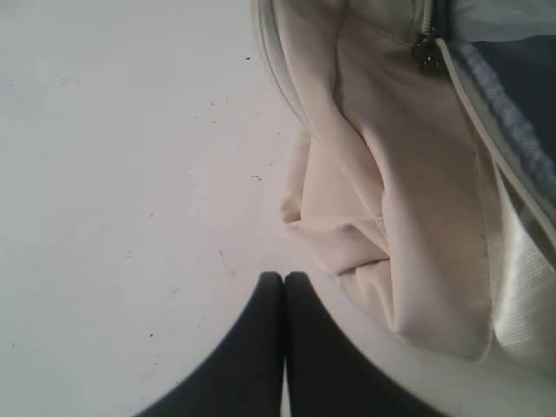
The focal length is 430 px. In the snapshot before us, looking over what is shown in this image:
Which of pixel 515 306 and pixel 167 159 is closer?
pixel 515 306

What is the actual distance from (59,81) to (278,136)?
249 millimetres

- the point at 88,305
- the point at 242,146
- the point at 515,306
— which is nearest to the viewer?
the point at 515,306

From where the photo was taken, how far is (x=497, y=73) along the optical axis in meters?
0.17

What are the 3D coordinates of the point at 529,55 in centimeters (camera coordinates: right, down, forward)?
(10.0, -5.3, 17.2)

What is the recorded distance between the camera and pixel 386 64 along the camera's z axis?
19.8cm

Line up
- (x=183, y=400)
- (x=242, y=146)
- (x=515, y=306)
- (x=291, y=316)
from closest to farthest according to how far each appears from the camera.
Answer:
1. (x=183, y=400)
2. (x=291, y=316)
3. (x=515, y=306)
4. (x=242, y=146)

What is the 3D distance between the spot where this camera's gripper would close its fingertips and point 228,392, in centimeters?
5.6

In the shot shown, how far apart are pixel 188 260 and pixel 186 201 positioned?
0.162ft

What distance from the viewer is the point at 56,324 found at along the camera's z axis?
249 mm

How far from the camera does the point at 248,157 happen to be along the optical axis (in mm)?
321

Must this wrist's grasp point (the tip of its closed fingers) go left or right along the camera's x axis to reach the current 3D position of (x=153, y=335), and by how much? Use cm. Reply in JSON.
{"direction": "left", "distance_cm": 6.9}

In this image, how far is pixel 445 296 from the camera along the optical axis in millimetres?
178

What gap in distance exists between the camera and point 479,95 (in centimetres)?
16.5

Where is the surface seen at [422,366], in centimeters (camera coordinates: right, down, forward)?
(6.9, 8.3, 20.3)

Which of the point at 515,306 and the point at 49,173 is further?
the point at 49,173

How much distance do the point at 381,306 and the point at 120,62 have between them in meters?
0.36

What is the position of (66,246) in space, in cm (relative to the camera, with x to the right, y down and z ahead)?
(-13.9, 3.8, 28.6)

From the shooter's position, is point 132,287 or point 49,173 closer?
point 132,287

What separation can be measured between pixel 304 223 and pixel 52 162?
21.6 centimetres

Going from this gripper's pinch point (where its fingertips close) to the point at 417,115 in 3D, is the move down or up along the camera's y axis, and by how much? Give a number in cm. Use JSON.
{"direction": "up", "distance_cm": 6.5}

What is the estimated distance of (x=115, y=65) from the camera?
1.445 feet

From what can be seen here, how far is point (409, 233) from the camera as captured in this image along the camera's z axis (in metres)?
0.18

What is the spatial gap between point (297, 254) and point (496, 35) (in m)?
0.18

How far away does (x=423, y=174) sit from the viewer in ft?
0.60

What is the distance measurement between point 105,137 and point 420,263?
28.2 cm

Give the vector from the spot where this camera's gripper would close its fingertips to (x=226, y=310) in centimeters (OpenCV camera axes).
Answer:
(-3.0, 3.6, 11.8)
